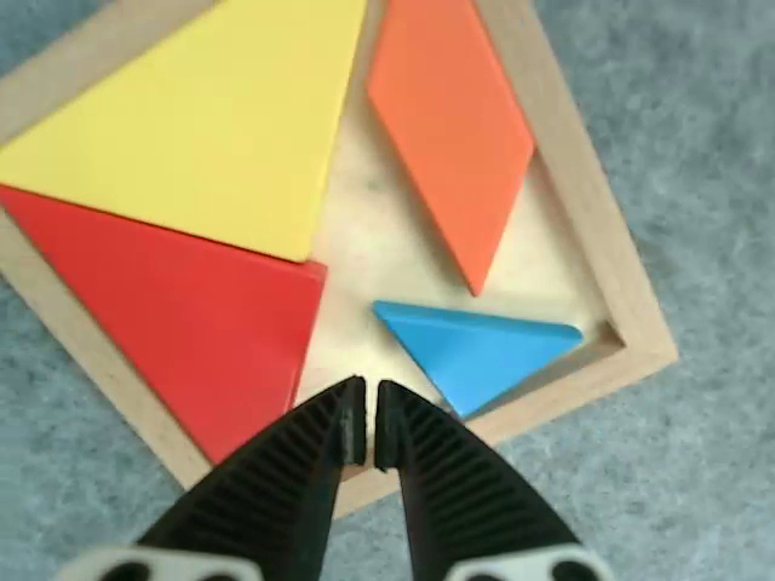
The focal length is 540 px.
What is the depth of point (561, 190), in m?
0.114
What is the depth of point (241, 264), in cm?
11.7
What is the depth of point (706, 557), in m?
0.158
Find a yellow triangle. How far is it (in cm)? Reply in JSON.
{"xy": [205, 120], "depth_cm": 10.6}
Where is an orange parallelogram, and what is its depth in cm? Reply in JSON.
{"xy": [454, 133], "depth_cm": 10.8}
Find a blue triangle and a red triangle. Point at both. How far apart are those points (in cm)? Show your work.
Blue triangle: pixel (480, 345), depth ~ 12.6 cm
Red triangle: pixel (183, 327), depth ~ 12.2 cm
Difference in the image plane ~ 6.7 cm
Depth difference = 12.6 - 12.2 = 0.4 cm
Straight-line distance = sqrt(difference in the image plane**2 + depth difference**2) = sqrt(6.7**2 + 0.4**2) = 6.7 cm
